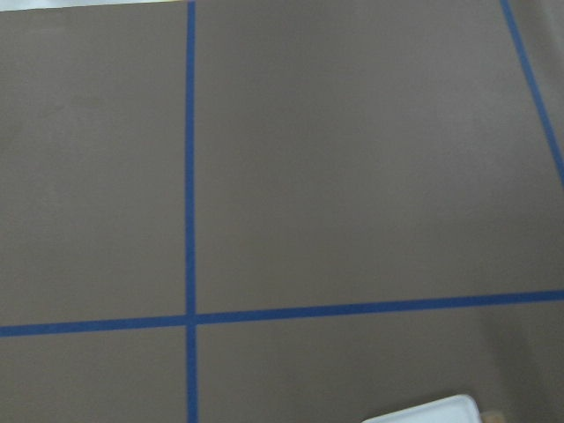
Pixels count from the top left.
the point at (514, 219) camera range:
42 centimetres
the point at (280, 312) camera range:
39 centimetres
the point at (259, 266) camera range:
41 centimetres
the point at (304, 28) camera range:
50 centimetres
the point at (284, 120) camera range:
46 centimetres
